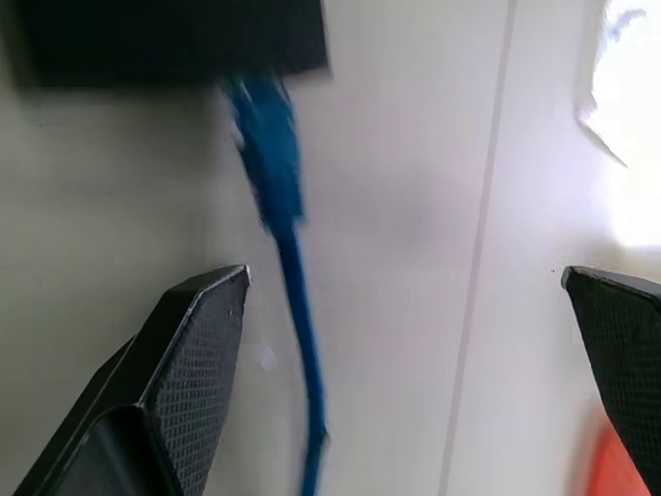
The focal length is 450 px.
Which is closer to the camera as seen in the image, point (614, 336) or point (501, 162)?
point (614, 336)

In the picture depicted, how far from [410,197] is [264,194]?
65 mm

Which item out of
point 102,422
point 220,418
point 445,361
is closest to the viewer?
point 102,422

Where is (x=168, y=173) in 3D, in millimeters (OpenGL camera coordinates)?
(-33, 15, -91)

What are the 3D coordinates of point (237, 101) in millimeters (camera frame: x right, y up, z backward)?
(-19, 30, -92)

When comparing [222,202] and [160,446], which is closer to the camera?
[160,446]

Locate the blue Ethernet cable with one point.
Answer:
(276, 194)

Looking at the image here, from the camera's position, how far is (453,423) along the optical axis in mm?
187

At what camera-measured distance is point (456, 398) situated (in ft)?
0.616

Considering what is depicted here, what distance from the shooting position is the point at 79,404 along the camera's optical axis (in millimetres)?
56

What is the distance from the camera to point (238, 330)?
9.3 centimetres

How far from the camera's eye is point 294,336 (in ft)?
0.372

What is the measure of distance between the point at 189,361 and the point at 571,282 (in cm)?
8.0

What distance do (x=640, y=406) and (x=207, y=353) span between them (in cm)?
7.2

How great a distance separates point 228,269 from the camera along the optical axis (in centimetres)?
9.7

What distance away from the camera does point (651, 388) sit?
7.1cm

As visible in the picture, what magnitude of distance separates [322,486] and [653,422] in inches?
3.14

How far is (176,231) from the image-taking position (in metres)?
0.093
